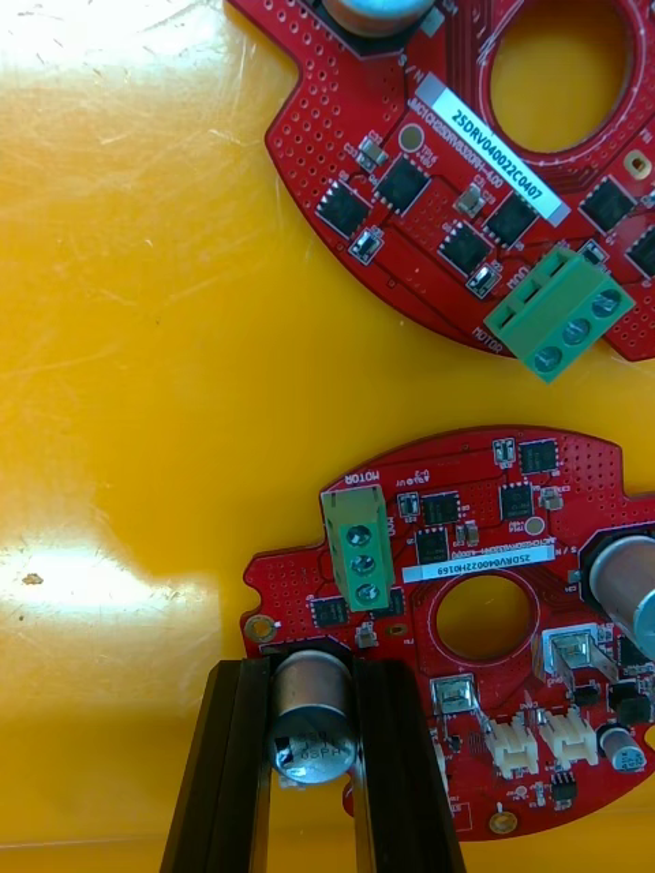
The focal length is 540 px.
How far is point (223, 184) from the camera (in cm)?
7.8
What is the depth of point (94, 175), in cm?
7.6
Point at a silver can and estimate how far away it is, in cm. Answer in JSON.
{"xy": [313, 729], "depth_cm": 8.9}
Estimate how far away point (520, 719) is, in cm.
10.8
